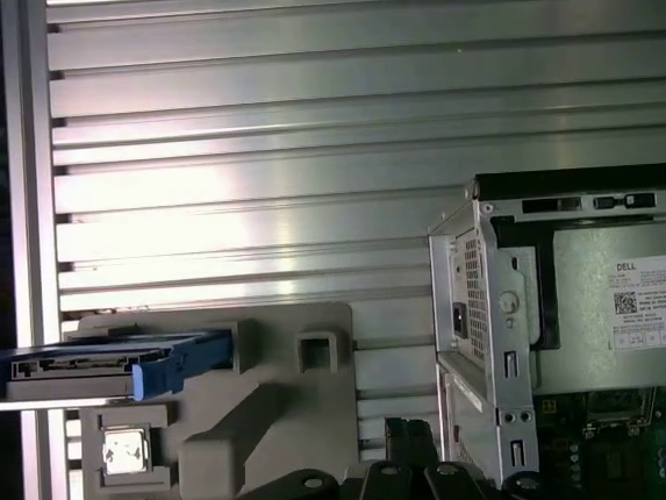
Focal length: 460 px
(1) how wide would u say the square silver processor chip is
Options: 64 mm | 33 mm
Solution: 33 mm
